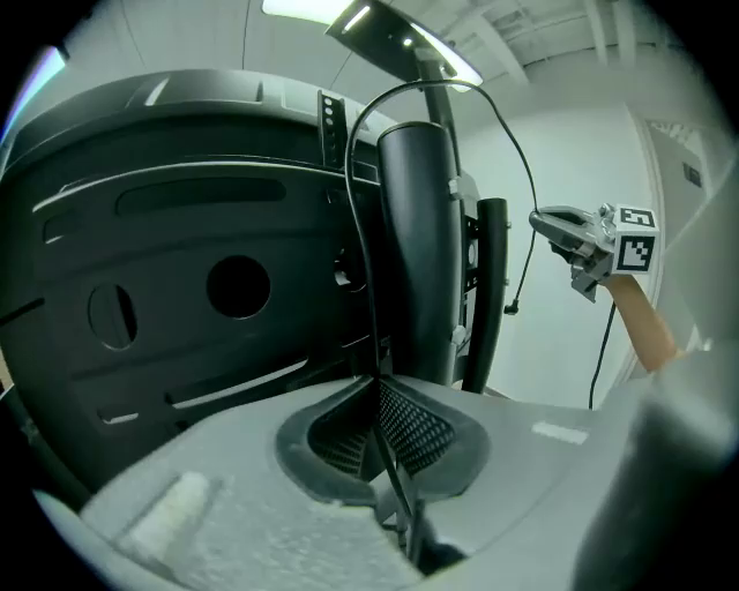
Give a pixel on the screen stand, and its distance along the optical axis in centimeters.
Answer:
(422, 242), 8.9 centimeters

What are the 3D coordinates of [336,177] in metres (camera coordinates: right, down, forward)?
(-0.024, -0.079, 0.105)

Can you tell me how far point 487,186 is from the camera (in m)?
1.083

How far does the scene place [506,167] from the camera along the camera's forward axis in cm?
91.7

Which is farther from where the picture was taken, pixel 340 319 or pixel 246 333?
pixel 340 319

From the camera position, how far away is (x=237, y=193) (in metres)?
0.060

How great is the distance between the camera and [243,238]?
6.7 centimetres

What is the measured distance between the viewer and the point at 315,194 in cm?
9.6

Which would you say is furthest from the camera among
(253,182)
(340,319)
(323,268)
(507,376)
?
(507,376)

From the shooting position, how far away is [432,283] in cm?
10.1

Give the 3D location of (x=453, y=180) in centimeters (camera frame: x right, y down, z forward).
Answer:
(5.0, -6.9, 9.1)

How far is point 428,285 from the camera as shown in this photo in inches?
3.73

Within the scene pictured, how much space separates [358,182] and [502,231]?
0.231 meters

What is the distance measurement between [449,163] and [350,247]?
3.27 inches

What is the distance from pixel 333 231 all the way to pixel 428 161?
0.070 m

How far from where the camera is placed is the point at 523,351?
106.4 centimetres

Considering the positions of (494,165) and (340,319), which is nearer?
(340,319)

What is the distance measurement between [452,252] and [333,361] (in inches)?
4.35

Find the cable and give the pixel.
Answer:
[350, 186]
